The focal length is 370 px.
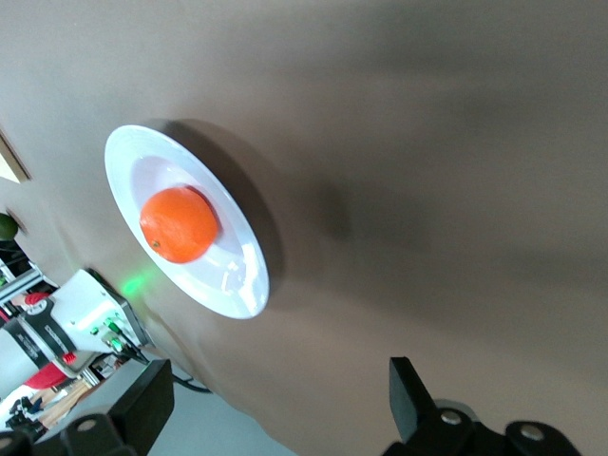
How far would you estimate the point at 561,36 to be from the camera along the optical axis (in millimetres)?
146

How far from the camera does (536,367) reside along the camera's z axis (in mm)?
243

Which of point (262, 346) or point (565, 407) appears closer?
point (565, 407)

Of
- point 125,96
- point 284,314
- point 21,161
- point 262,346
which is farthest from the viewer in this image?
point 21,161

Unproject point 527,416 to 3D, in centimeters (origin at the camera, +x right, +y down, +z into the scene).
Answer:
(16.6, 14.0, 27.2)

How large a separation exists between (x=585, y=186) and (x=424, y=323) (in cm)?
15.2

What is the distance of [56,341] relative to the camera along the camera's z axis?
730 millimetres

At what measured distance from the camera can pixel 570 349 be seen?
22.1 cm

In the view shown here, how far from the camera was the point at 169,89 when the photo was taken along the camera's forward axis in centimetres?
31.1

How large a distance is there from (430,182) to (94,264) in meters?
0.790

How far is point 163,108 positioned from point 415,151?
0.234m

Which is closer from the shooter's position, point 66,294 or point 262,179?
point 262,179

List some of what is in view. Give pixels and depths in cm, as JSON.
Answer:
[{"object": "plate", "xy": [242, 286], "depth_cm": 37.4}, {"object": "orange", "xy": [179, 223], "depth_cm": 33.2}]

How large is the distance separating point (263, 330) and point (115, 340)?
0.505 m

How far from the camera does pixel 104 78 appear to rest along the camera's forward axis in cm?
36.0

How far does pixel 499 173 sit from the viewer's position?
0.622 ft

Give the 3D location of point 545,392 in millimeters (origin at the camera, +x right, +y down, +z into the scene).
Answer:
(164, 112, 250)

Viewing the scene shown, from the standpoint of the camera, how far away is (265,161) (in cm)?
28.9
